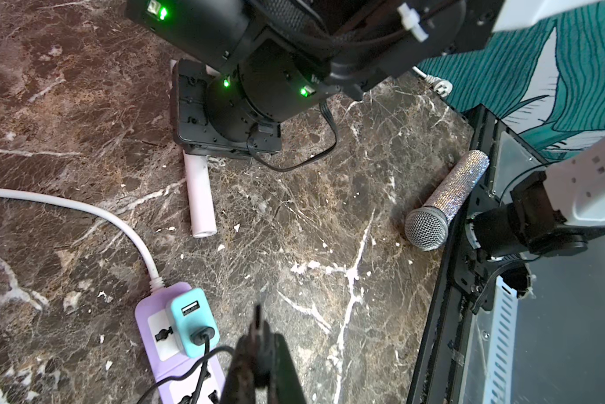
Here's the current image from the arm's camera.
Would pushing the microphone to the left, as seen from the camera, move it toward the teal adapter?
yes
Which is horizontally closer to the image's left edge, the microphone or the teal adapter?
the teal adapter
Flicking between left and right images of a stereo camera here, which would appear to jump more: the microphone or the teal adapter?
the teal adapter
